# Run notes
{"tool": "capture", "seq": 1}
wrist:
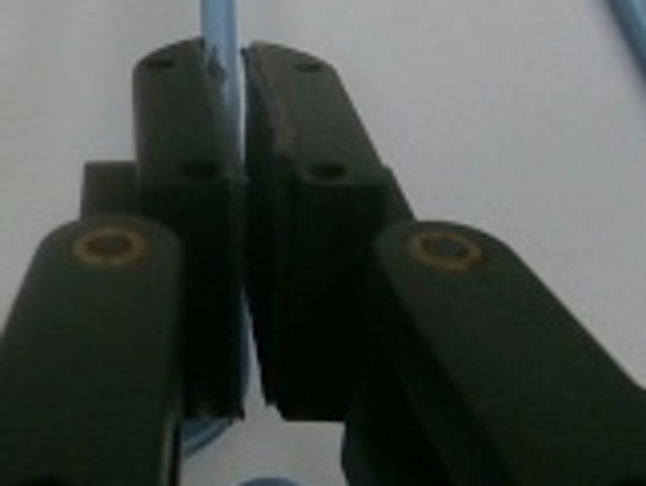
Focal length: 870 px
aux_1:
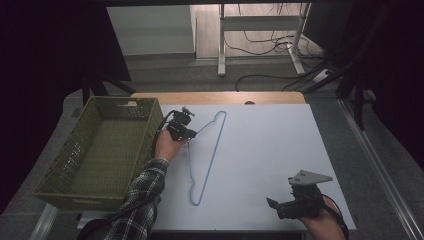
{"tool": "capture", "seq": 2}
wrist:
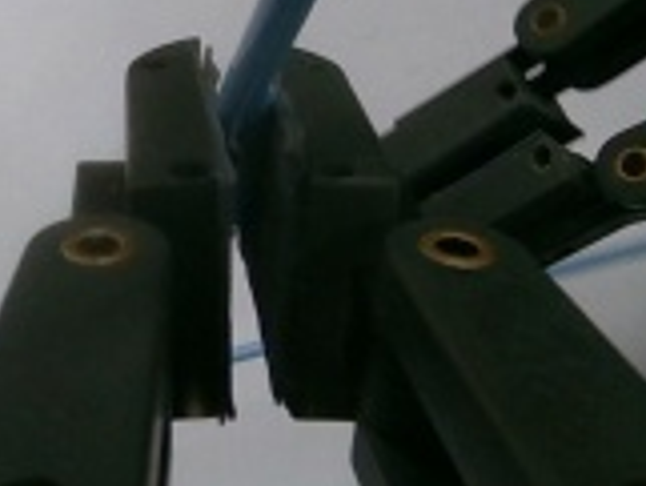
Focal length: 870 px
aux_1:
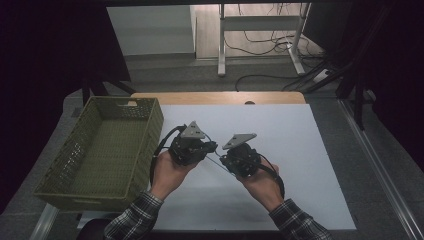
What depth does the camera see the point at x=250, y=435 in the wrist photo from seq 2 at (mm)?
about 259 mm
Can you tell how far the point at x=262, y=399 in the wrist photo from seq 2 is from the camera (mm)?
about 265 mm
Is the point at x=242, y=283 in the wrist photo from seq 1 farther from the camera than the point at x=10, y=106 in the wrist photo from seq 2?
no
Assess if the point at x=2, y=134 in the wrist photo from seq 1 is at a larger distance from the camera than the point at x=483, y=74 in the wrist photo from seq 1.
no
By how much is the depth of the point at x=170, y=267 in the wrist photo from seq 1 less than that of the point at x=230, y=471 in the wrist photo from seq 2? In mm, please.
176 mm
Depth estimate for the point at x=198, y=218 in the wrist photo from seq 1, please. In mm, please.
about 87 mm
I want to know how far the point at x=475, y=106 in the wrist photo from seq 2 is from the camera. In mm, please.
about 137 mm
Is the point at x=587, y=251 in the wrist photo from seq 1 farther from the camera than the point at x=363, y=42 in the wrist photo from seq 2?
no
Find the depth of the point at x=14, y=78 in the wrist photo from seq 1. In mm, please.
about 130 mm
